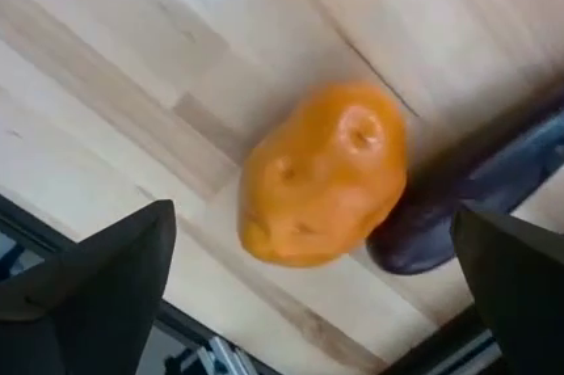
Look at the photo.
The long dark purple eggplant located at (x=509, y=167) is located 0.13 m from the end effector's fingertips.
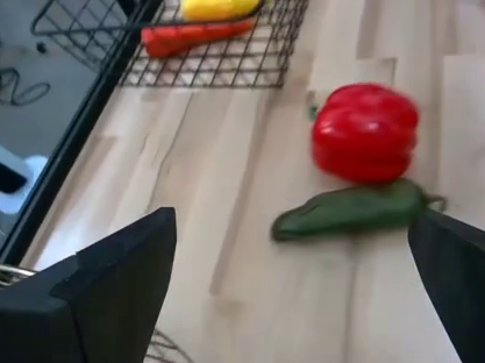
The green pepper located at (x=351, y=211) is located 0.19 m from the end effector's fingertips.
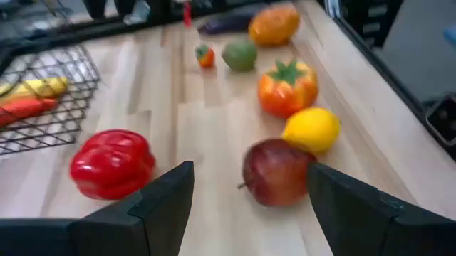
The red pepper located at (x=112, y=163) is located 0.19 m from the end effector's fingertips.
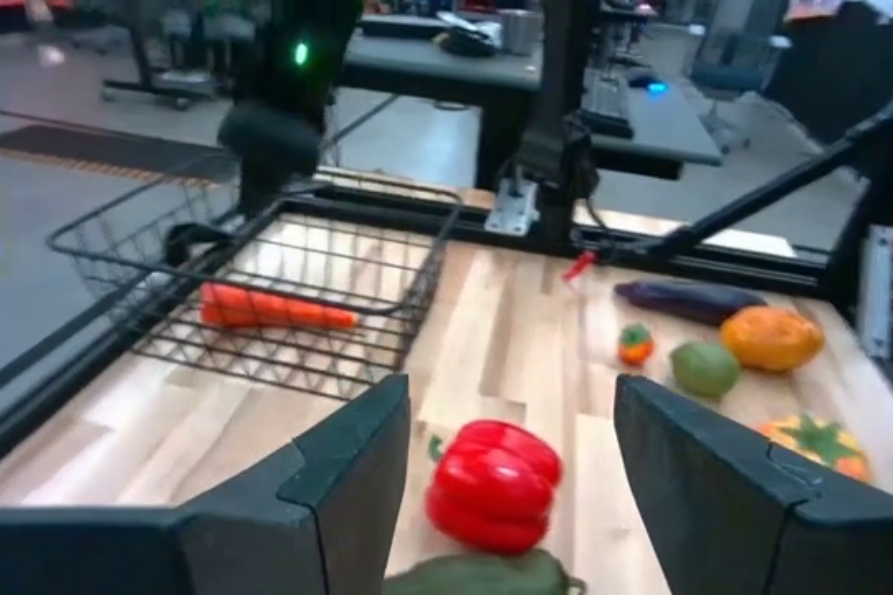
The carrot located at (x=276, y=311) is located 0.45 m from the end effector's fingertips.
